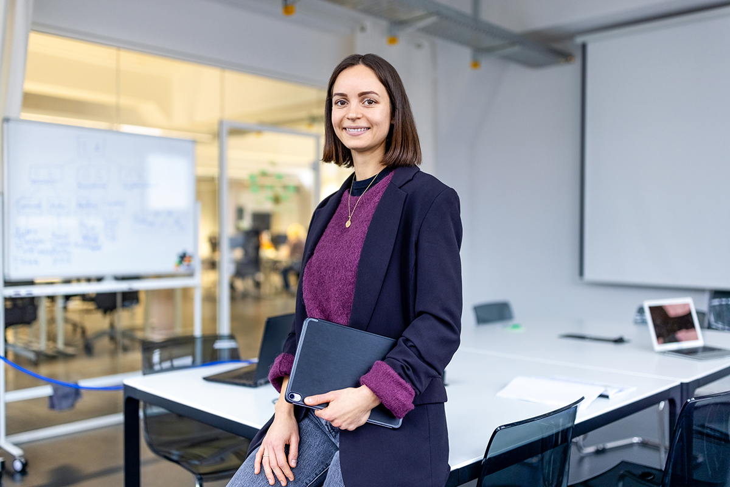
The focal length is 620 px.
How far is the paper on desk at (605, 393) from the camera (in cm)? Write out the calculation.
Edge pixels: (549, 377), (632, 390)
Physical span ≈ 30.2 cm
Apparent span = √((632 - 549)² + (390 - 377)²) = 84 px
Distance = focal length × physical span / apparent span = 620 × 30.2 / 84 = 222.9 cm
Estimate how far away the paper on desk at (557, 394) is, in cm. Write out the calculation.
Edge pixels: (504, 387), (595, 399)
Physical span ≈ 32.1 cm
Apparent span = √((595 - 504)² + (399 - 387)²) = 92 px
Distance = focal length × physical span / apparent span = 620 × 32.1 / 92 = 216.3 cm
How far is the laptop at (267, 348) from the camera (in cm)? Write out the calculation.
Edge pixels: (221, 382), (294, 314)
Physical span ≈ 36.8 cm
Apparent span = √((294 - 221)² + (382 - 314)²) = 100 px
Distance = focal length × physical span / apparent span = 620 × 36.8 / 100 = 228.2 cm
